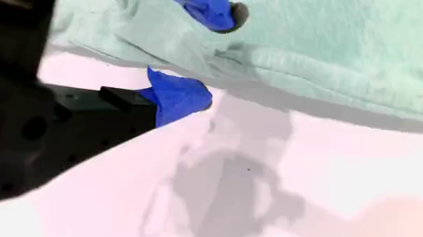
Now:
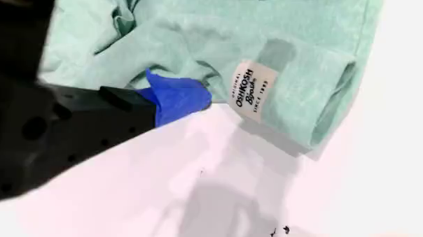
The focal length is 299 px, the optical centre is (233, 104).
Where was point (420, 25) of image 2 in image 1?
out of view
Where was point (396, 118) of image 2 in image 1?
out of view
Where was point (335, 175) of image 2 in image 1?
out of view
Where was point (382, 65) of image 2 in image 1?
out of view
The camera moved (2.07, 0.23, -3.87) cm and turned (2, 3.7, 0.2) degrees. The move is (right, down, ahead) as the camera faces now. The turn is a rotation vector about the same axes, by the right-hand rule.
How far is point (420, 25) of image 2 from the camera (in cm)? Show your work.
In image 1: out of view, so can't triangulate
Estimated depth ≈ 15.1 cm
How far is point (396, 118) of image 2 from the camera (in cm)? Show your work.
In image 1: out of view, so can't triangulate
Estimated depth ≈ 14.6 cm
